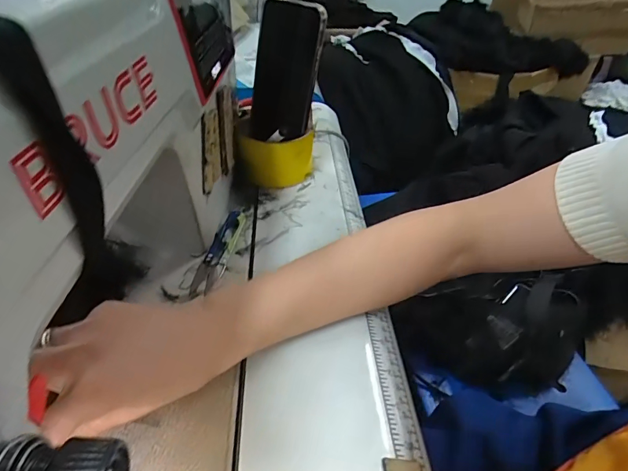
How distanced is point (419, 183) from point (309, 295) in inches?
23.19

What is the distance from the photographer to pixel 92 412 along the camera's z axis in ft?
0.69

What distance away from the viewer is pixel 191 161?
29.5cm

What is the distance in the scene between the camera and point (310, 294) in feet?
0.94

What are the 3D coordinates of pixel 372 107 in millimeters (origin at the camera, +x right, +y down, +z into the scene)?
(180, -394, 1221)

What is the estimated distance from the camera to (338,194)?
0.45 meters

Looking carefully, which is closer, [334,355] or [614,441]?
[334,355]

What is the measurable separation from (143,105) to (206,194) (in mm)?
144

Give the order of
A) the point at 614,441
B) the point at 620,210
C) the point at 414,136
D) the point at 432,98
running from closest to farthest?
1. the point at 620,210
2. the point at 614,441
3. the point at 432,98
4. the point at 414,136

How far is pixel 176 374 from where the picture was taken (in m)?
0.24

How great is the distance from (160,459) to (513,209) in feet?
0.95

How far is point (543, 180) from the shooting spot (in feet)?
0.92

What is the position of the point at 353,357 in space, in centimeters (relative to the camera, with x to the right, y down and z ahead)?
(2.8, 8.8, 28.6)

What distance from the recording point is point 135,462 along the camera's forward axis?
23.0 centimetres

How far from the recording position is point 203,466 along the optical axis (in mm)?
229

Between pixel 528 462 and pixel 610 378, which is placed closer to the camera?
pixel 528 462

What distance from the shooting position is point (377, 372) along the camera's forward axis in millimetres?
279

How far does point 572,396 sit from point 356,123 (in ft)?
3.12

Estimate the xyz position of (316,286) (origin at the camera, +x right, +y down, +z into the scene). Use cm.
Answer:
(0.2, 3.7, 29.1)

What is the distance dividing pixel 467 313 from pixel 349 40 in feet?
3.41

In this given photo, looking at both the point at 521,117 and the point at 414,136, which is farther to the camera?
the point at 414,136

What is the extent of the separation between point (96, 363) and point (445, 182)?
71.8 centimetres

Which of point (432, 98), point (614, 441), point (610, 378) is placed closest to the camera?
point (614, 441)
